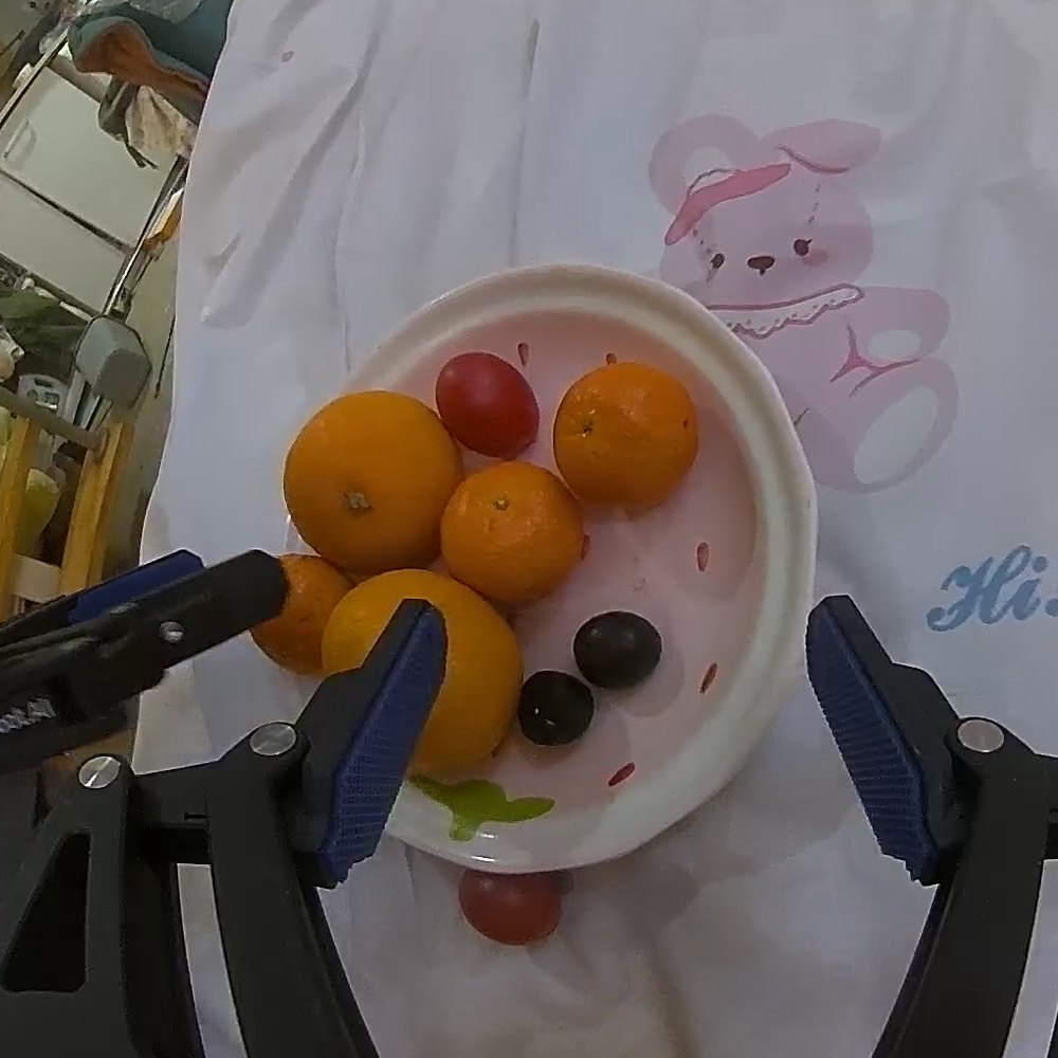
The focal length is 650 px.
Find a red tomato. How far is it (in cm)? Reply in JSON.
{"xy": [486, 402], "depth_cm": 21.3}
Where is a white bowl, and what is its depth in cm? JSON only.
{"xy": [759, 395], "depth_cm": 17.9}
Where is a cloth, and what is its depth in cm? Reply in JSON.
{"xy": [970, 3], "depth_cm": 20.1}
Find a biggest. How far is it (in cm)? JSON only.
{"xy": [372, 479], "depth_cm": 19.2}
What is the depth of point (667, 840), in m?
0.161
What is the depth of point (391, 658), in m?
0.095
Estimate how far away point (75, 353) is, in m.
1.558
